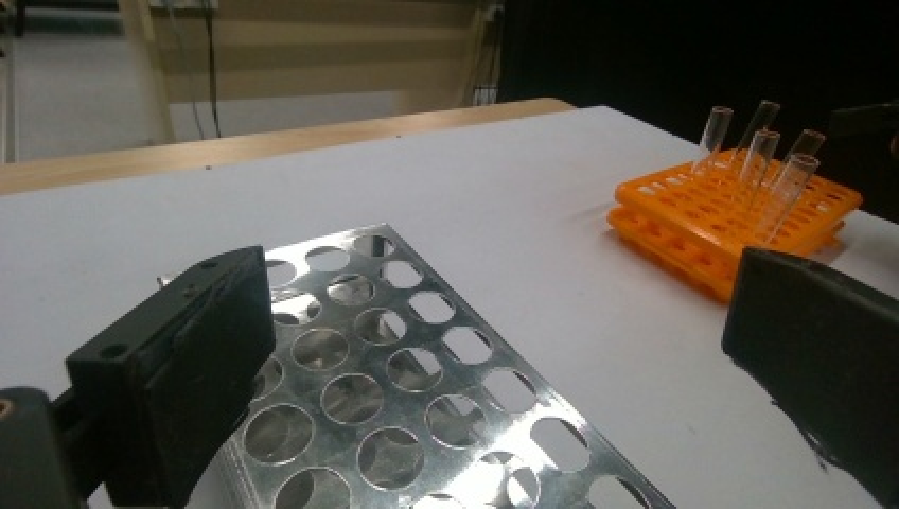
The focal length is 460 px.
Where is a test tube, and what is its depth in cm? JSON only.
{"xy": [785, 191], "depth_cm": 28.9}
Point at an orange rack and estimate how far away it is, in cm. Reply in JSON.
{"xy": [679, 221], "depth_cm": 34.2}
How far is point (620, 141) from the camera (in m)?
0.608
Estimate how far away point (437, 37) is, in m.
1.774
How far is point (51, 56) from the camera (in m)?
2.548
